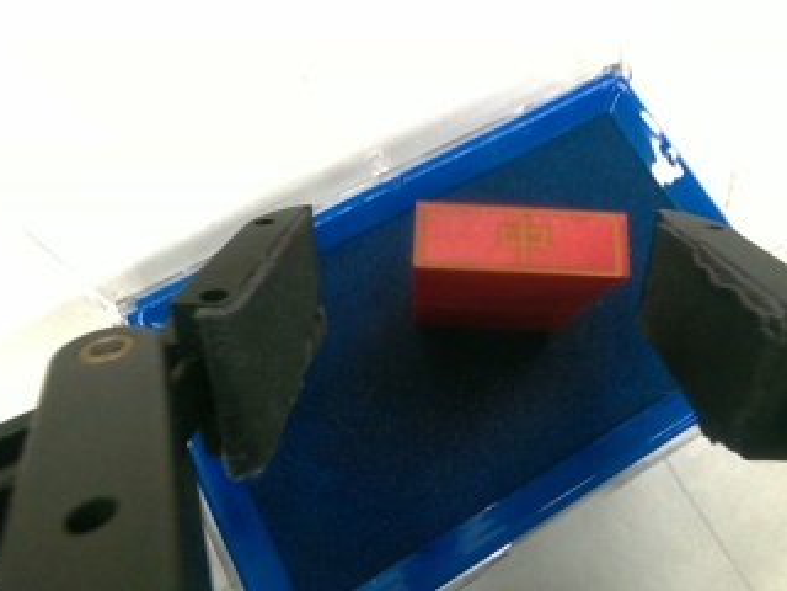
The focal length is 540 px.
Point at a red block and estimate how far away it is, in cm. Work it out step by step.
Pixel: (515, 264)
Edges: (413, 262), (629, 274)
Apparent span = sqrt((629 - 413)^2 + (274 - 262)^2) = 216 px
Real span: about 3.1 cm
Depth = focal length * real span / apparent span = 540 * 3.1 / 216 = 7.8 cm
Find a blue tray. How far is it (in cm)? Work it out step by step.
Pixel: (458, 429)
Edges: (213, 507), (703, 192)
Apparent span = sqrt((703 - 213)^2 + (507 - 192)^2) = 583 px
Real span: about 13.1 cm
Depth = focal length * real span / apparent span = 540 * 13.1 / 583 = 12.1 cm
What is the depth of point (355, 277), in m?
0.122
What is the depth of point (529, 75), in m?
0.156
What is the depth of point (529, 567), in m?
0.120
